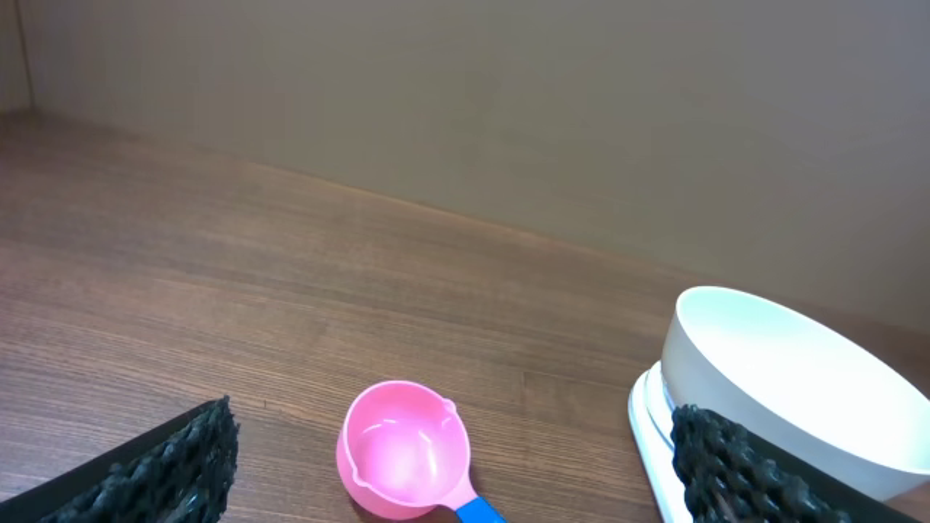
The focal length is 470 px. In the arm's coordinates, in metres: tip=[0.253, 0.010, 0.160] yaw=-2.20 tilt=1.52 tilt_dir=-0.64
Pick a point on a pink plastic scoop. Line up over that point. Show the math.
Pink plastic scoop: at (401, 448)
Where the gripper would land: below the image
Gap right in the image ~ 0.001 m
Gap up in the image ~ 0.126 m
Image right, in the arm's axes = (cos(yaw), sin(yaw)) = (cos(-2.20), sin(-2.20)) = (-0.589, -0.808)
Image up, in the arm's axes = (-sin(yaw), cos(yaw)) = (0.808, -0.589)
Move = gap right * image right + gap up * image up = 0.001 * (-0.589, -0.808) + 0.126 * (0.808, -0.589) = (0.101, -0.075) m
Goal = tip + move = (0.253, 0.010) + (0.101, -0.075) = (0.354, -0.065) m
Distance to move = sqrt(0.101**2 + (-0.075)**2) = 0.126 m
Lined up to begin with (within 0.02 m)? 0.126 >= 0.02, so no
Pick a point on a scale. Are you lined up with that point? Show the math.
Scale: at (650, 401)
Where the gripper would land: below the image
Gap right in the image ~ 0.172 m
Gap up in the image ~ 0.183 m
Image right, in the arm's axes = (cos(yaw), sin(yaw)) = (cos(-2.20), sin(-2.20)) = (-0.589, -0.808)
Image up, in the arm's axes = (-sin(yaw), cos(yaw)) = (0.808, -0.589)
Move = gap right * image right + gap up * image up = 0.172 * (-0.589, -0.808) + 0.183 * (0.808, -0.589) = (0.047, -0.247) m
Goal = tip + move = (0.253, 0.010) + (0.047, -0.247) = (0.300, -0.237) m
Distance to move = sqrt(0.047**2 + (-0.247)**2) = 0.251 m
Lined up (within 0.02 m)? 0.251 >= 0.02, so no
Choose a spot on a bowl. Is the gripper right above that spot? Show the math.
Bowl: at (760, 365)
Where the gripper would land: below the image
Gap right in the image ~ 0.267 m
Gap up in the image ~ 0.218 m
Image right, in the arm's axes = (cos(yaw), sin(yaw)) = (cos(-2.20), sin(-2.20)) = (-0.589, -0.808)
Image up, in the arm's axes = (-sin(yaw), cos(yaw)) = (0.808, -0.589)
Move = gap right * image right + gap up * image up = 0.267 * (-0.589, -0.808) + 0.218 * (0.808, -0.589) = (0.019, -0.344) m
Goal = tip + move = (0.253, 0.010) + (0.019, -0.344) = (0.272, -0.334) m
Distance to move = sqrt(0.019**2 + (-0.344)**2) = 0.345 m
Lined up (within 0.02 m)? 0.345 >= 0.02, so no
